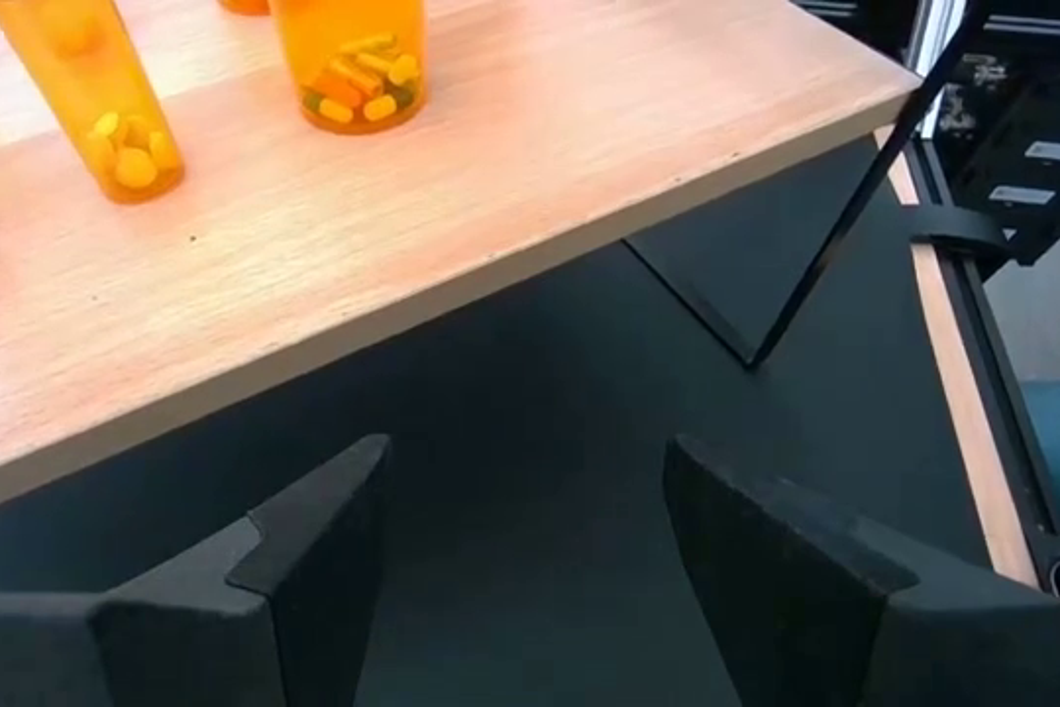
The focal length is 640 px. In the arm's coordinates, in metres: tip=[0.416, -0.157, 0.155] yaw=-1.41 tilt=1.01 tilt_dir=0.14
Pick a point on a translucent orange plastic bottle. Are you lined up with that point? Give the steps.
Translucent orange plastic bottle: pixel (63, 32)
Going straight down, the gripper lands at: (476, 672)
Error right in the picture ≈ -0.095 m
Error up in the picture ≈ 0.083 m
Picture right, in the arm's axes = (cos(yaw), sin(yaw)) = (cos(-1.41), sin(-1.41)) = (0.160, -0.987)
Picture up, in the arm's axes = (-sin(yaw), cos(yaw)) = (0.987, 0.160)
Move = error right × picture right + error up × picture up = -0.095 × (0.160, -0.987) + 0.083 × (0.987, 0.160) = (0.067, 0.107) m
Goal = tip + move = (0.416, -0.157) + (0.067, 0.107) = (0.483, -0.050) m
Length of the move = √(0.067² + 0.107²) = 0.126 m
Lined up (within 0.02 m)? 0.126 ≥ 0.02, so no
